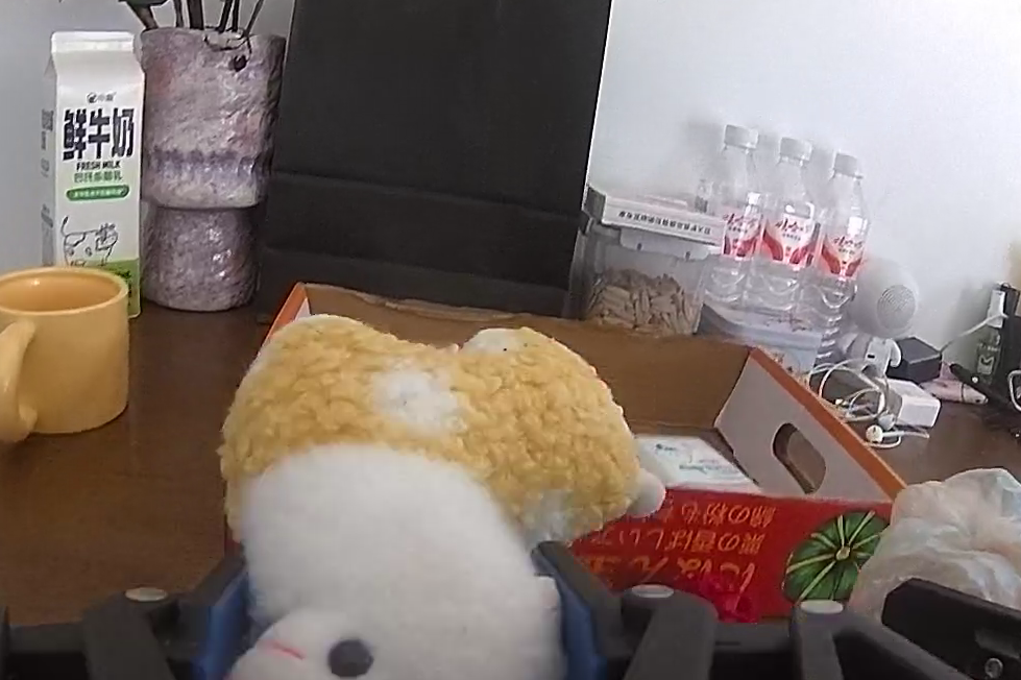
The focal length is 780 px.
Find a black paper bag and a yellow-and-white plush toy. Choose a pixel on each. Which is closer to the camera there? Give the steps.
Black paper bag: pixel (438, 97), depth ~ 59.4 cm
Yellow-and-white plush toy: pixel (397, 479), depth ~ 13.5 cm
Comparison: 13.5 < 59.4
Closer: yellow-and-white plush toy
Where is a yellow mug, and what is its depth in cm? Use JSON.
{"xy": [50, 328], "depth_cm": 39.8}
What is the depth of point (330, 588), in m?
0.117
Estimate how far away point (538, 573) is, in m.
0.127
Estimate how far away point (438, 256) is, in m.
0.636
